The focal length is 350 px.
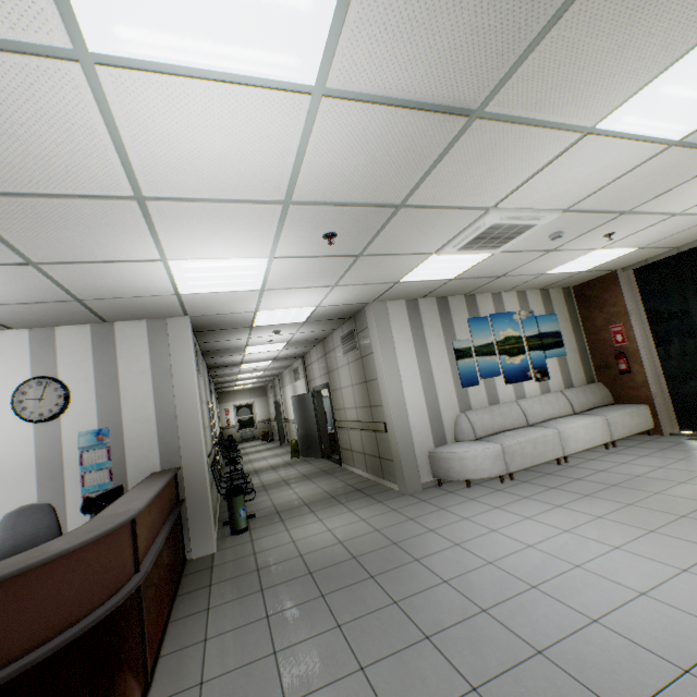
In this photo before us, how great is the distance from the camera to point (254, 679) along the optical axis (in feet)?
7.68

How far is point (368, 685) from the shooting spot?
2129mm

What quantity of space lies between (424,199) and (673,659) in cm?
341

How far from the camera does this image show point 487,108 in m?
2.09

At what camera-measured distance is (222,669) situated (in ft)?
8.15

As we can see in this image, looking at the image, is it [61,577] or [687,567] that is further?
[687,567]

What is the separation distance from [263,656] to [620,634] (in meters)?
2.40

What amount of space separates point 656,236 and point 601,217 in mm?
2014

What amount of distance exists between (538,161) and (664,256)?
17.9 feet

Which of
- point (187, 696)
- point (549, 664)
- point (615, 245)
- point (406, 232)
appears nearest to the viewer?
point (549, 664)

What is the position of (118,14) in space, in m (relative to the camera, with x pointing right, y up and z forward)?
(-0.86, 1.25, 1.30)

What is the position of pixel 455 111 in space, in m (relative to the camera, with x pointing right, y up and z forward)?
(0.64, 1.42, 2.09)

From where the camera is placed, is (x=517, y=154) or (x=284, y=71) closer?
(x=284, y=71)

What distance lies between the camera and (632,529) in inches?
134

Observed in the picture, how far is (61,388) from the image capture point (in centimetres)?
444

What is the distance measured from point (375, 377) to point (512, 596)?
13.2 ft

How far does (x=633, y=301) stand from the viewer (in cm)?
686

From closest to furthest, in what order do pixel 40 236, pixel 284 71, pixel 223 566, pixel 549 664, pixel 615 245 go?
pixel 284 71 < pixel 549 664 < pixel 40 236 < pixel 223 566 < pixel 615 245

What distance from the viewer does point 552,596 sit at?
2.64m

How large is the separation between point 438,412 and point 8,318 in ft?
20.1

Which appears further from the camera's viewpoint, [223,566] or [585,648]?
[223,566]

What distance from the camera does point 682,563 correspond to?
276 centimetres

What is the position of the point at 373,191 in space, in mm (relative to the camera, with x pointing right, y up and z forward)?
(193, 1240, 2746)
